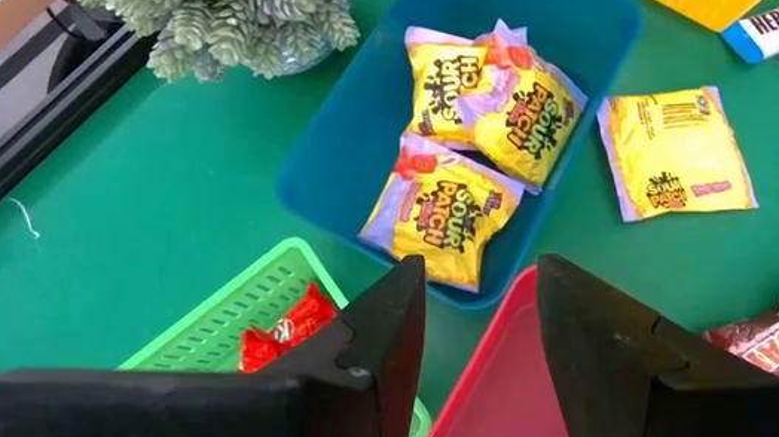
Operator: Which way should the gripper drift, right or left, to steer clear of the yellow packet at pixel column 677, row 165? Format: JSON
Robot: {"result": "left"}
Operator: To spot the yellow packet at pixel column 677, row 165 near the end of an edge-to-edge sweep of the photo, should the sweep begin at the right or left edge? Format: JSON
Robot: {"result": "left"}
